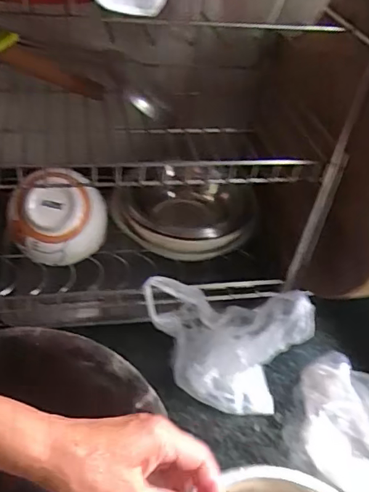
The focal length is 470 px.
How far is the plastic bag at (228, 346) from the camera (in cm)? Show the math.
Endpoints: (150, 322), (315, 322)
Real size ≈ 18.7 cm
Size in the image = 315 - 150 = 165 px
Distance = focal length * real size / size in the image = 470 * 18.7 / 165 = 53.3 cm
